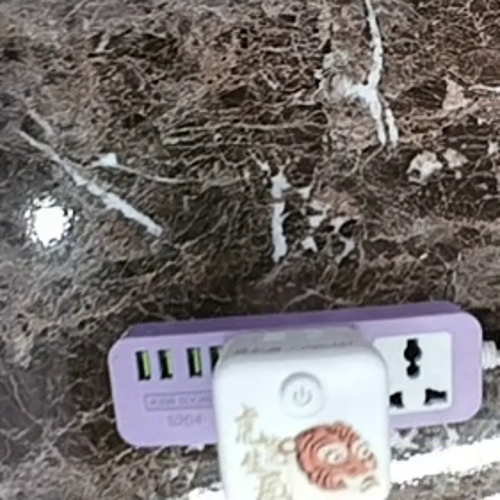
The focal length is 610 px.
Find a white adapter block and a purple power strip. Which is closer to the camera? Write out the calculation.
White adapter block: at (299, 392), depth ≈ 18.8 cm
Purple power strip: at (161, 401), depth ≈ 25.1 cm
Compare the depths: 18.8 < 25.1
Answer: white adapter block
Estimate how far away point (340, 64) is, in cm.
26.5
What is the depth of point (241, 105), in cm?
26.7
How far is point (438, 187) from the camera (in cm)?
27.2
